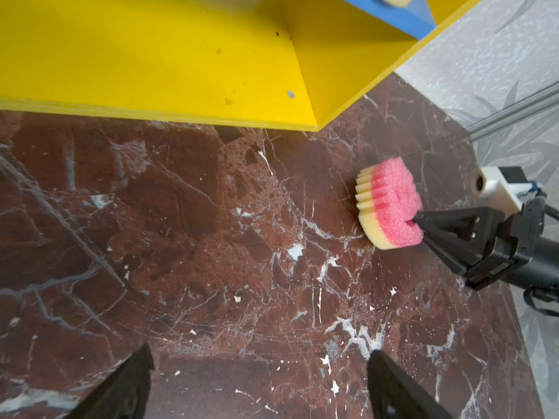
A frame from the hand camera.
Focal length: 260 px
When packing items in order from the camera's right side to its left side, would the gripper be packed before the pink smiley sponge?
no
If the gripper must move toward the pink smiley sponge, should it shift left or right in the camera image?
right
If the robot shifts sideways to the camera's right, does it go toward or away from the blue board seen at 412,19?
toward
